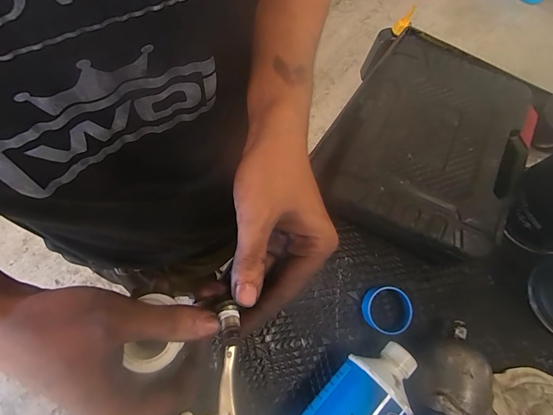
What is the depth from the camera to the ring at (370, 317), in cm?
33.0
